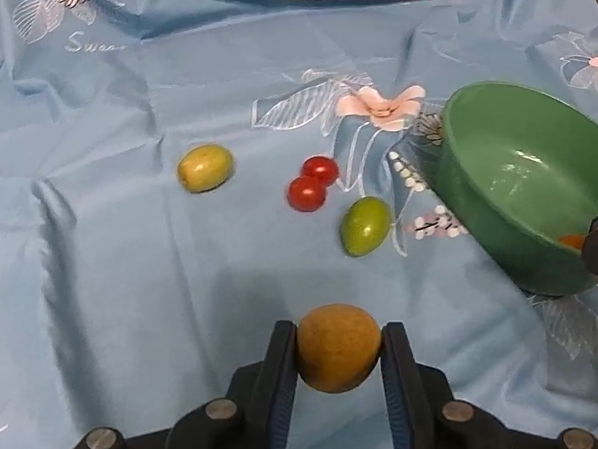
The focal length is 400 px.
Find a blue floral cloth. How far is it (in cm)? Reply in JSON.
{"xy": [35, 288], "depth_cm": 19.9}
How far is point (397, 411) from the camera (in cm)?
8.7
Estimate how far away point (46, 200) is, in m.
0.245
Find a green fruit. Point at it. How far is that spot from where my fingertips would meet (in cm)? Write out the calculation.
Where the fingertips would meet: pixel (343, 338), depth ≈ 13.1 cm
Green fruit: pixel (366, 223), depth ≈ 27.9 cm
Ahead = object depth - fingertip depth = 27.9 - 13.1 = 14.8 cm
Right of the fingertips ≈ 1.5 cm
Down from the fingertips ≈ -4.2 cm
Distance = sqrt(ahead^2 + right^2 + down^2) = sqrt(14.8^2 + 1.5^2 + (-4.2)^2) = 15.5 cm
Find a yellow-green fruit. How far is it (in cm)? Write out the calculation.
Position in the image: (340, 338)
Edges: (339, 304), (339, 393)
Size in pixels = 393 - 304 = 89 px
Actual size ≈ 2.6 cm
Distance = focal length * actual size / size in pixels = 400 * 2.6 / 89 = 11.7 cm
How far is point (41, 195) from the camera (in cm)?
24.3
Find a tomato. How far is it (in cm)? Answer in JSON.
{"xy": [308, 194], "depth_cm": 30.1}
